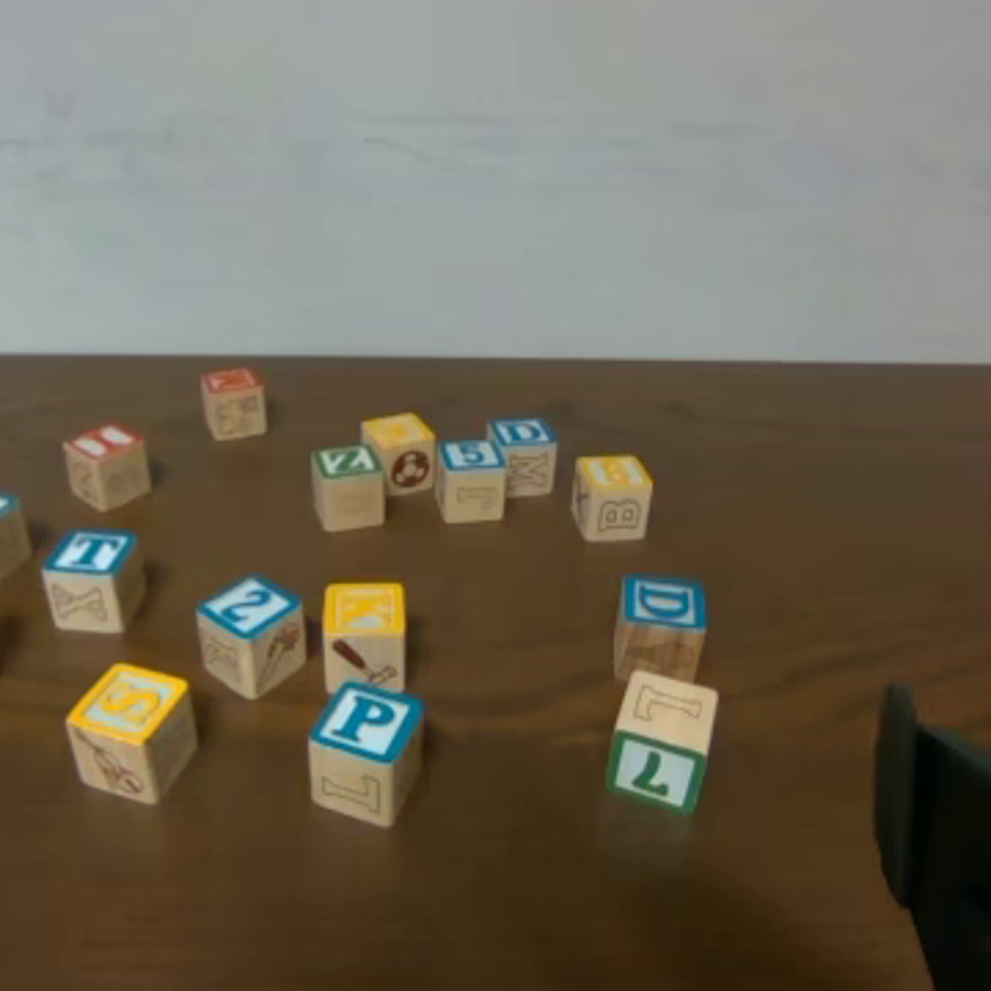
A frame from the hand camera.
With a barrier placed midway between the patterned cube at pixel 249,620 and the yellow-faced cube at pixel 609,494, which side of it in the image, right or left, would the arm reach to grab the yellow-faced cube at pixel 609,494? right
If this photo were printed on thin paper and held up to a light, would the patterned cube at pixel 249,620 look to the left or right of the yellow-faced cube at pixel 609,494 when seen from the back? right
